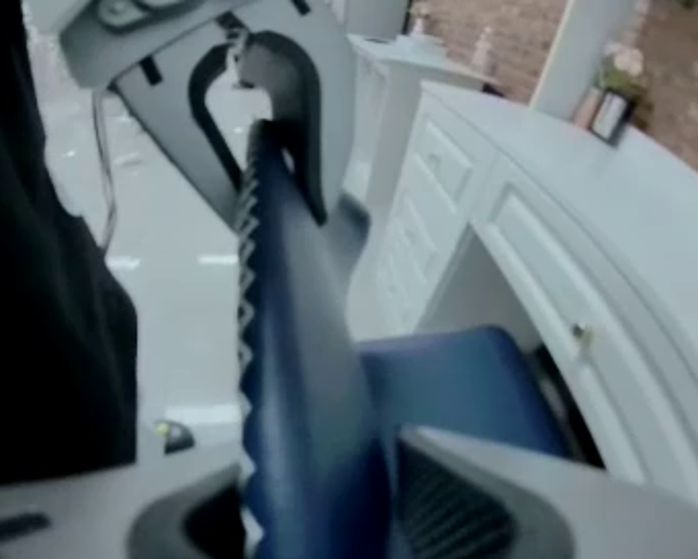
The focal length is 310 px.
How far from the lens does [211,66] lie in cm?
12.5

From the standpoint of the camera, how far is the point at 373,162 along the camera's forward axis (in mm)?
1459

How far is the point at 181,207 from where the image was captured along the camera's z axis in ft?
4.73

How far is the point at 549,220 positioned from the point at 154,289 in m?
1.28

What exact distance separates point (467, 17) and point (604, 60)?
119.7cm

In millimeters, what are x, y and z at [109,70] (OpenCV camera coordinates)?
(-96, -84, 91)

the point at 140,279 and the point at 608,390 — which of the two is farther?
the point at 140,279

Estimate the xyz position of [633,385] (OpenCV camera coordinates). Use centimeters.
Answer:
(29.9, 11.1, 23.9)

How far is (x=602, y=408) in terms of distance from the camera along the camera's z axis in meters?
0.27

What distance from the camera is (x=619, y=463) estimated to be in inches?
9.34

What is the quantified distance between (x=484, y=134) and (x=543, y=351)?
3.025 ft

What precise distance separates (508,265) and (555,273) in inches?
3.66

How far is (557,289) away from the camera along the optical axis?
354mm

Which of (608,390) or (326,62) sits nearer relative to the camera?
(326,62)

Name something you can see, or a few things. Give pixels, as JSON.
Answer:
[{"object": "seat", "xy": [457, 381]}]

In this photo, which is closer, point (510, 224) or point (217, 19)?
point (217, 19)

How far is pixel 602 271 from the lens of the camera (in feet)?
0.94

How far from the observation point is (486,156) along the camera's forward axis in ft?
1.62
